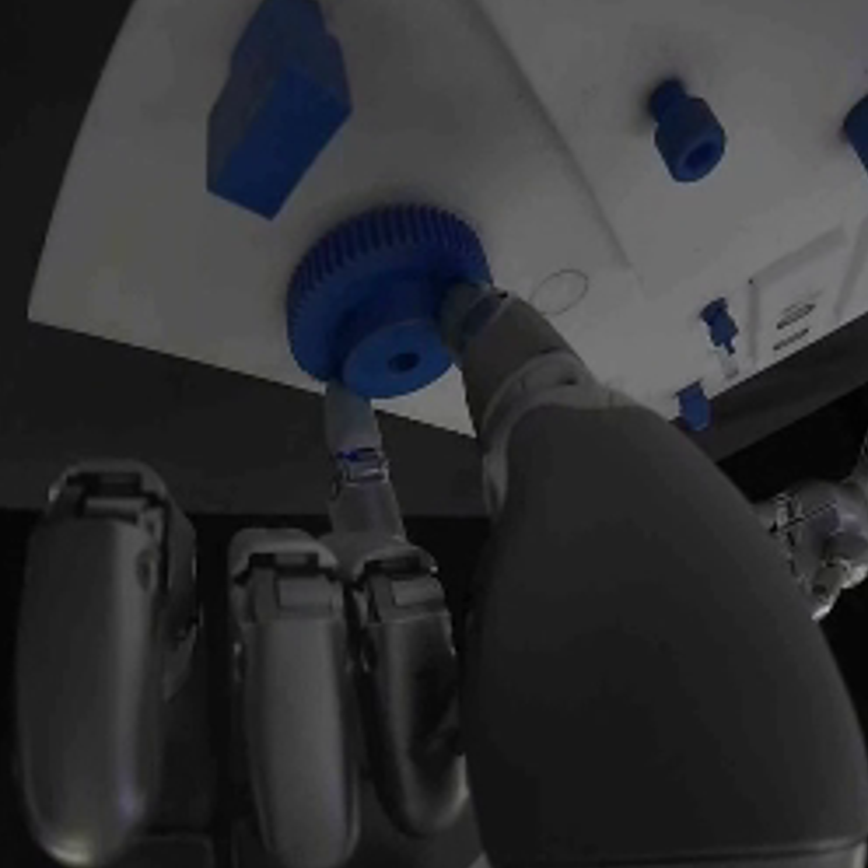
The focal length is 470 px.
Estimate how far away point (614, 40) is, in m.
0.069
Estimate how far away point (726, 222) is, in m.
0.128
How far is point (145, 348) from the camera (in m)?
0.121
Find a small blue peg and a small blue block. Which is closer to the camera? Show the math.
Small blue peg: pixel (680, 124), depth ≈ 7.7 cm
Small blue block: pixel (278, 99), depth ≈ 5.2 cm
Depths: 5.2 < 7.7
Closer: small blue block
